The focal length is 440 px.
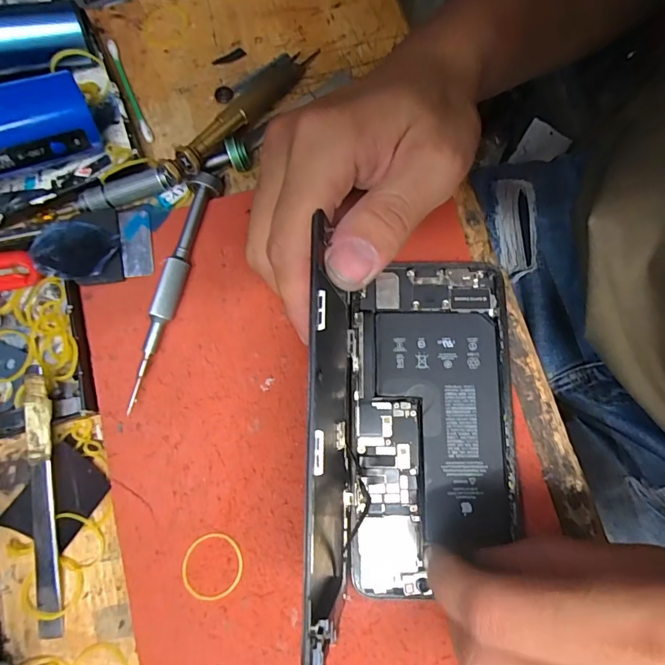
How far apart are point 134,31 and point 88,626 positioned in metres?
0.325

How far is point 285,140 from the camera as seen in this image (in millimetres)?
177

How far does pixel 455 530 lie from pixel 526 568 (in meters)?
0.033

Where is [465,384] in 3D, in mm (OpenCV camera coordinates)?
(64, 25, 214)

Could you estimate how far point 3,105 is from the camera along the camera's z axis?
211 mm

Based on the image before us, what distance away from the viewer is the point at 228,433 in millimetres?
220

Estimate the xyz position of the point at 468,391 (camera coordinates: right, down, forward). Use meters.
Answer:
(0.066, 0.028, 0.213)

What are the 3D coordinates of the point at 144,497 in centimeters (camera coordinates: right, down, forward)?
(-9.1, 8.0, 21.4)

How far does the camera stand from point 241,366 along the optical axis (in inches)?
8.87

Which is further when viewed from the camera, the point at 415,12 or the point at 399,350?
the point at 415,12

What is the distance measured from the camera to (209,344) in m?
0.227

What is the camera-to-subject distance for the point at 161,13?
0.266 metres

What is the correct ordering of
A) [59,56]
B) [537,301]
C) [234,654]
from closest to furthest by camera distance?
[234,654] < [59,56] < [537,301]

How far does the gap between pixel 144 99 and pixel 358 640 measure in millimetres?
308

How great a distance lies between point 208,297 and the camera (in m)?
0.232

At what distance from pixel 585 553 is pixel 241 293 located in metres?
0.191

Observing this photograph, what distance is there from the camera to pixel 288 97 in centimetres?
25.6

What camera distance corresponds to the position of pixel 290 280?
17.9cm

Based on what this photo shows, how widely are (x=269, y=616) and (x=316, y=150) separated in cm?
20.4

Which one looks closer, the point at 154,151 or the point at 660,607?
the point at 660,607

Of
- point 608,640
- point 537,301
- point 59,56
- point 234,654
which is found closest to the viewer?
point 608,640

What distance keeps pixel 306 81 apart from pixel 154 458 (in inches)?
8.83

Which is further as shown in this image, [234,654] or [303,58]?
[303,58]
